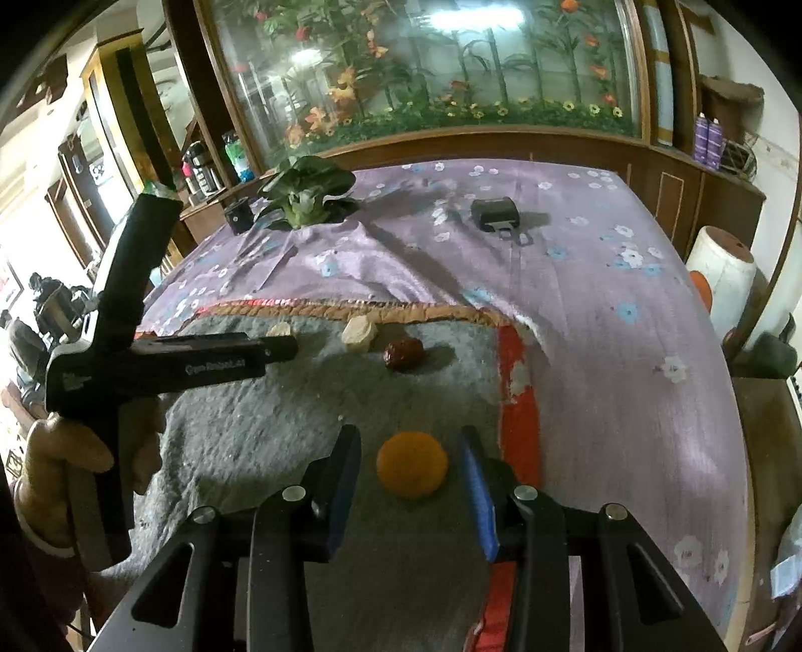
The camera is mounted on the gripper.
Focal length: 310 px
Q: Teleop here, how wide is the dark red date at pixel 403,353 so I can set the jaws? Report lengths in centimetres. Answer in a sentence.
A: The estimated width of the dark red date at pixel 403,353 is 2.7 cm.
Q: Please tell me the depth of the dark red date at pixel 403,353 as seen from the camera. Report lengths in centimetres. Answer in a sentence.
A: From the lens, the dark red date at pixel 403,353 is about 19.7 cm away.
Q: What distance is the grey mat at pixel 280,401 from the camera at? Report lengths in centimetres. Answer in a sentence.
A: The grey mat at pixel 280,401 lies at roughly 21.0 cm from the camera.
